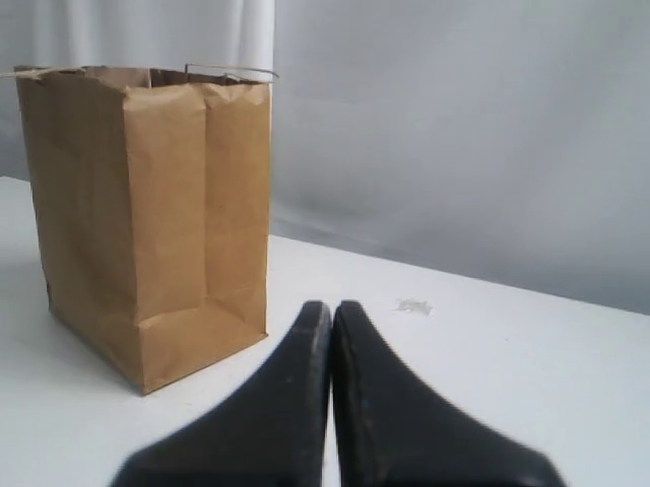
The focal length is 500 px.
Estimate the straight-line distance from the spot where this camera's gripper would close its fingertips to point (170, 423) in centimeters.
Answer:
35.0

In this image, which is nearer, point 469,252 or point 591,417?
point 591,417

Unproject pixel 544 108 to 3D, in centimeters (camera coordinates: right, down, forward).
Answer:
(31.9, -16.7, 72.7)

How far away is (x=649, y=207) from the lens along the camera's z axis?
0.706 meters

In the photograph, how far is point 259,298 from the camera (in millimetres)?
523

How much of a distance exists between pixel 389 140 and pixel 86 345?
0.551 m

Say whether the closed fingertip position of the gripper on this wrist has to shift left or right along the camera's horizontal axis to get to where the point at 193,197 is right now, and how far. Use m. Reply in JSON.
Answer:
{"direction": "left", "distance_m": 0.113}

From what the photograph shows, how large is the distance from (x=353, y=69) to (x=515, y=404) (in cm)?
57.5

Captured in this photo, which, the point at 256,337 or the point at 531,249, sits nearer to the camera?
the point at 256,337

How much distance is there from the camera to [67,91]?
1.369 ft

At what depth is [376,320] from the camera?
599 millimetres

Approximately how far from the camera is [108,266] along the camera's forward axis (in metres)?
0.435

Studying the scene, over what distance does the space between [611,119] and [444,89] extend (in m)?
0.235

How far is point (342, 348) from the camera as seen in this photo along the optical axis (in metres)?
0.094

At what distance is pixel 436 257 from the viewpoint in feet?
2.863

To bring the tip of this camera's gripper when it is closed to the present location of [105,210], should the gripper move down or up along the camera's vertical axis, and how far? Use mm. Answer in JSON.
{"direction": "up", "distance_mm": 45}

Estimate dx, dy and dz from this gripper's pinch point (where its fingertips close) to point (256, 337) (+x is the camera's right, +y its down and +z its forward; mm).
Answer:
(-74, 88, 417)

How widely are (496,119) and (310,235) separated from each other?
409 millimetres

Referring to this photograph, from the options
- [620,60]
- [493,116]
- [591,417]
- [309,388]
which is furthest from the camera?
[493,116]

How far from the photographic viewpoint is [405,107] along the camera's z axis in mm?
815

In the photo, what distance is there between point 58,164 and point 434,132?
55.2 centimetres

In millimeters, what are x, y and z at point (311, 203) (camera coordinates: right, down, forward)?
(-24, -39, 962)

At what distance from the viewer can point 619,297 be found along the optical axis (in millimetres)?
754

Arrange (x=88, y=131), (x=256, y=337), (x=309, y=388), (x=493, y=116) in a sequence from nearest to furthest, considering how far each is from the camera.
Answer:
(x=309, y=388) < (x=88, y=131) < (x=256, y=337) < (x=493, y=116)

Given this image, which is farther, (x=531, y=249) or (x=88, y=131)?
(x=531, y=249)

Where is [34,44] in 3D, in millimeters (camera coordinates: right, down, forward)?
(-650, -404, 1134)

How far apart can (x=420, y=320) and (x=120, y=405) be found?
13.44 inches
